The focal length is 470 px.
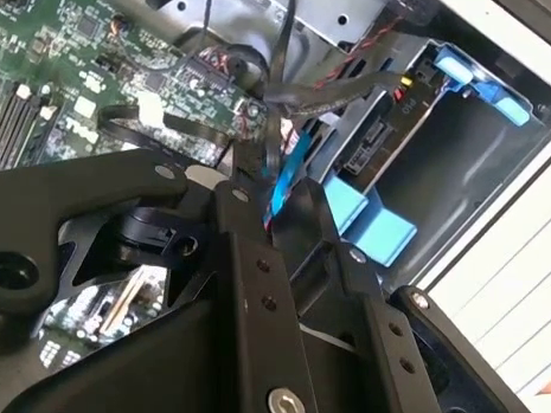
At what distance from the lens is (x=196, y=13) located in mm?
328

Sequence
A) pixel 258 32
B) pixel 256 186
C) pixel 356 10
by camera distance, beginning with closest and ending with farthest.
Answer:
1. pixel 256 186
2. pixel 356 10
3. pixel 258 32

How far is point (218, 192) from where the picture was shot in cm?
11.6

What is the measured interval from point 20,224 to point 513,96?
20.5cm

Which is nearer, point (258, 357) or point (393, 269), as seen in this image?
point (258, 357)

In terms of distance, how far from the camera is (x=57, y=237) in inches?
3.00

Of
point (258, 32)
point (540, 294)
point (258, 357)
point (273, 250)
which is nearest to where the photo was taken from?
point (258, 357)

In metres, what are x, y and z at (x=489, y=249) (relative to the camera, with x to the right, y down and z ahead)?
(0.187, 0.037, 0.415)

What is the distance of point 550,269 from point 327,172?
0.299m

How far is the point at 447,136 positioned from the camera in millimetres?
293

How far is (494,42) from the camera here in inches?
7.31

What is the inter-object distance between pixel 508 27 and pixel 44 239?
184 millimetres

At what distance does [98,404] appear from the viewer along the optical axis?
0.195 feet

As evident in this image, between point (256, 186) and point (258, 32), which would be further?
point (258, 32)

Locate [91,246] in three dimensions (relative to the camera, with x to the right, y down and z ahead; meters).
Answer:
(-0.039, 0.008, 0.097)

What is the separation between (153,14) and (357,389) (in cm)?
31.3

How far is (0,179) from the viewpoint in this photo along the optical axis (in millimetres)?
79

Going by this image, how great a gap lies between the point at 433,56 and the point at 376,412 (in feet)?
0.566

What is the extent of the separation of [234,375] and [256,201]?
0.060m

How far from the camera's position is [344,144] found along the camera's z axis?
8.96 inches

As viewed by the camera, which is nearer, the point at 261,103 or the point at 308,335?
the point at 308,335

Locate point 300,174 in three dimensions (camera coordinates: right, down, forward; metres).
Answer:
(0.014, -0.018, 0.270)

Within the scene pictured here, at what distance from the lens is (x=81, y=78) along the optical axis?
1.094ft
